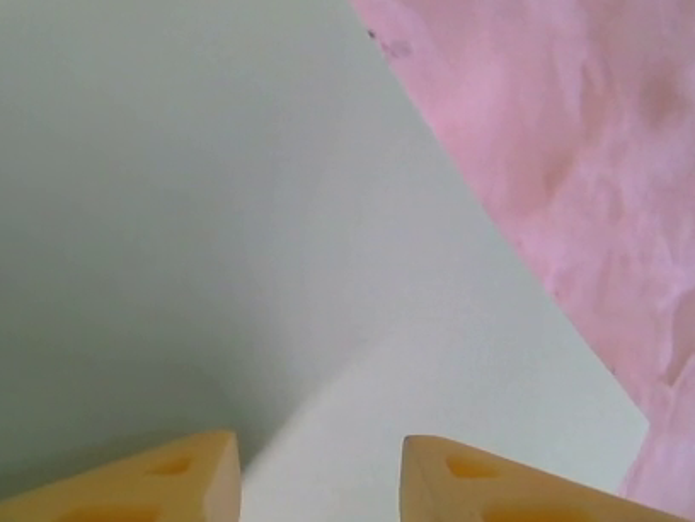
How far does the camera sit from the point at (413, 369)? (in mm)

136 mm from the camera.

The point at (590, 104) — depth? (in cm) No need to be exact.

I'd say 17 cm.

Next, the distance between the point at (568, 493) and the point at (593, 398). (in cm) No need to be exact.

Somewhere around 12 cm.

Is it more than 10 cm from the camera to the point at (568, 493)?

no

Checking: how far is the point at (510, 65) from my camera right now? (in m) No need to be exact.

Roughly 0.15 m from the viewpoint.

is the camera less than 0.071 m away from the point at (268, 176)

no

